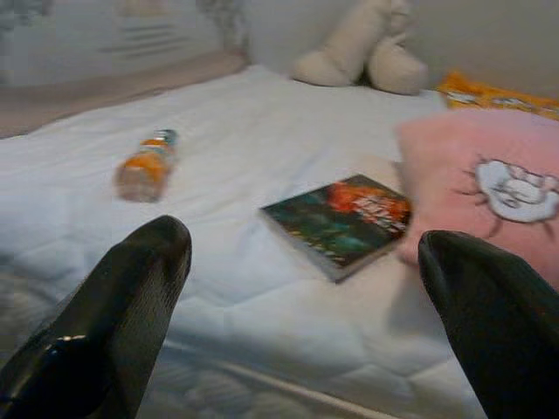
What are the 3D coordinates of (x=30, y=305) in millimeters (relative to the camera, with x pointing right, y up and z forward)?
(-321, -125, 447)

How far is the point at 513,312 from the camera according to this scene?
2.57 inches

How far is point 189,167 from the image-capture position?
22.15 inches

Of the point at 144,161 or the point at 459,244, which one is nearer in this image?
the point at 459,244

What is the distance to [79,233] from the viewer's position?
1.416ft

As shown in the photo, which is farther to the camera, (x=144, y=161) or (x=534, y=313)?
(x=144, y=161)

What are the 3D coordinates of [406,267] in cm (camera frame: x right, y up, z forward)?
(13.7, -6.7, 39.4)

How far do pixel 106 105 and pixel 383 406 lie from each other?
0.819m

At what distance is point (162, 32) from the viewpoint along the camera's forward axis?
969 mm

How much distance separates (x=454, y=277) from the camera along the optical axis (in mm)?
86

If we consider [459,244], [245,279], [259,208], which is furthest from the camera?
[259,208]

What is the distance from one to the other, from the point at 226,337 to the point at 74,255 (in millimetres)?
213

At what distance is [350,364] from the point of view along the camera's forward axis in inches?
13.11

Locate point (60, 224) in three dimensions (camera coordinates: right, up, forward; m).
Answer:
(-0.278, -0.022, 0.441)

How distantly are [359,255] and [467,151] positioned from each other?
0.154 metres

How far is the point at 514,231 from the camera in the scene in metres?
0.281

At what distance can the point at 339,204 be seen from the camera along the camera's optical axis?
1.571ft

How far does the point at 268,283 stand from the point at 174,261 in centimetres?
30.0

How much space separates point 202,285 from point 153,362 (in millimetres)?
315

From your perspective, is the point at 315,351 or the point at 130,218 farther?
the point at 130,218

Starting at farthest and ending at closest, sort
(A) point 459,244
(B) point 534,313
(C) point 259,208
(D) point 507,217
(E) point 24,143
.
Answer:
(E) point 24,143 > (C) point 259,208 > (D) point 507,217 > (A) point 459,244 > (B) point 534,313

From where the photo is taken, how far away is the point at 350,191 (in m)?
0.512

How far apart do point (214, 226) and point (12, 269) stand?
257mm
